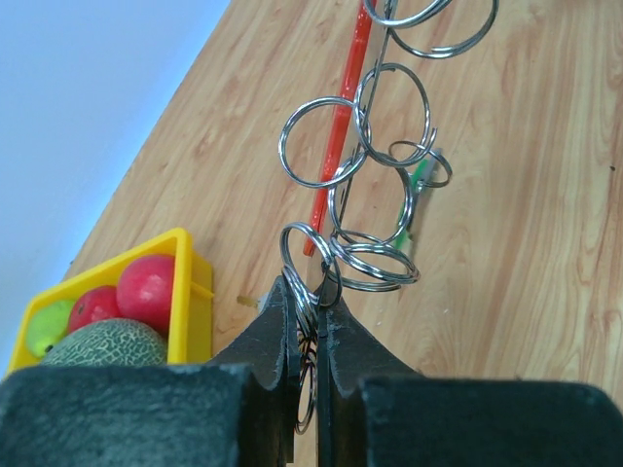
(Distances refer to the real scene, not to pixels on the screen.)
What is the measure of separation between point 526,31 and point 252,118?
337mm

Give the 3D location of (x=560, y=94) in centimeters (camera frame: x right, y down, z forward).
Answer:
(21.8, -12.1, 36.6)

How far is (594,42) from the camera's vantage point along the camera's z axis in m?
0.375

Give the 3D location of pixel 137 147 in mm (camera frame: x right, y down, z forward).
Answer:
(-293, -145, 709)

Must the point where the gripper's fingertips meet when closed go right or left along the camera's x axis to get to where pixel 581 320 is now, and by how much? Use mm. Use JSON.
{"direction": "right", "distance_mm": 180}

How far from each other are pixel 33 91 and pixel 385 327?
1.884ft

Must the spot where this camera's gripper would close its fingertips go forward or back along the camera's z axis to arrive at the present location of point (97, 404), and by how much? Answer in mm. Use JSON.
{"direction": "back", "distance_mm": 118}

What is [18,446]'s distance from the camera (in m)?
0.030

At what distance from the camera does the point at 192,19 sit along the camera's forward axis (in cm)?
76.9

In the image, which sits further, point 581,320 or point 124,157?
point 124,157

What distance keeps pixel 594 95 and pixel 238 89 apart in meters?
0.458

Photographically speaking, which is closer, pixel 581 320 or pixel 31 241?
pixel 581 320

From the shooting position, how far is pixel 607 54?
1.186ft

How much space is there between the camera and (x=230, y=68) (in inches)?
26.58

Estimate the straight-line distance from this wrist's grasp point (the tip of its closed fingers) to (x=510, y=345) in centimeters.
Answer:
20.5

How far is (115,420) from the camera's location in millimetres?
31

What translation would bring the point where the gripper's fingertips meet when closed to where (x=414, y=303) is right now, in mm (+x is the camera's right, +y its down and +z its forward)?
(83, 37, 187)

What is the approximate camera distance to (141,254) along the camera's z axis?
1.455 feet

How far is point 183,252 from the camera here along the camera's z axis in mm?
408

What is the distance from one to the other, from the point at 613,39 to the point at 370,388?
460mm

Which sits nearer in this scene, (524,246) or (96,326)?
(524,246)

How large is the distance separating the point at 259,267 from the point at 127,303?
0.131 metres

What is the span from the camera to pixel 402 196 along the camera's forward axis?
1.290 feet

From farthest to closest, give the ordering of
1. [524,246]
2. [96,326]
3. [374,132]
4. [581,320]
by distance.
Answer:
[374,132] > [96,326] > [524,246] > [581,320]

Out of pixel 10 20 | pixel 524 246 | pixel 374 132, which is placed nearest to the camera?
pixel 524 246

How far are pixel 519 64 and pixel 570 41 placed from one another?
46mm

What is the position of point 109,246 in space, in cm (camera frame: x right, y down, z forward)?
(-28.6, 1.9, 59.3)
